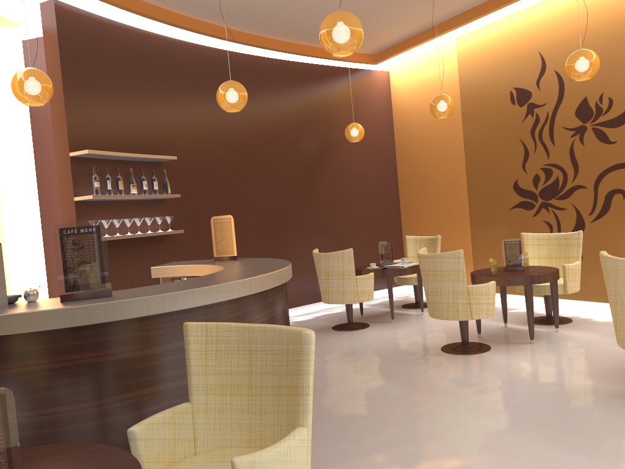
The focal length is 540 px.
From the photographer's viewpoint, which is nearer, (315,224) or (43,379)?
(43,379)

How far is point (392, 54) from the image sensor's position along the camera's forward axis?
337 inches

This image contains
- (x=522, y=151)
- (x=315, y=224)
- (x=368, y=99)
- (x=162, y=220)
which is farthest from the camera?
(x=368, y=99)

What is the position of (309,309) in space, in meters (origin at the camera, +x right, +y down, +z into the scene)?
(-0.04, 1.16, 8.36)

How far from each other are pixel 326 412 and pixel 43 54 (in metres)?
5.27

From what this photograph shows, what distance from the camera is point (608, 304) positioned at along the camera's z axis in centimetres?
656

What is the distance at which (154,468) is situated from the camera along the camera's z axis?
2158 mm

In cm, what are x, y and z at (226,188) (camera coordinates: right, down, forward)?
(-116, -62, 731)

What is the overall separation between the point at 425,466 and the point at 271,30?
6.06 m

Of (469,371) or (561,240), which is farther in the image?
(561,240)

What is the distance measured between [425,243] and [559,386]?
4.17 m

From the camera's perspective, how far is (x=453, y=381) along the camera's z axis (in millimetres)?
4406

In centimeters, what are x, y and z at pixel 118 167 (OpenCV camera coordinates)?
(-214, -74, 597)

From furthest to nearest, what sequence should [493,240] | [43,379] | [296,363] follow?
[493,240]
[43,379]
[296,363]

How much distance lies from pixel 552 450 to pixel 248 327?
1953 mm

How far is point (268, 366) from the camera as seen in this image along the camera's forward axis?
2325mm

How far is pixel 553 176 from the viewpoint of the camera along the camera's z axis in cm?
689

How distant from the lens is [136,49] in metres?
6.28

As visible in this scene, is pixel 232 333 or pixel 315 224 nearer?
pixel 232 333

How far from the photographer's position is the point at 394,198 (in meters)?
9.32

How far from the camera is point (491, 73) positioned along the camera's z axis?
7538mm

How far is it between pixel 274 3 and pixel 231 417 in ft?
17.8

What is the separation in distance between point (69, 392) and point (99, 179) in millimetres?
3480
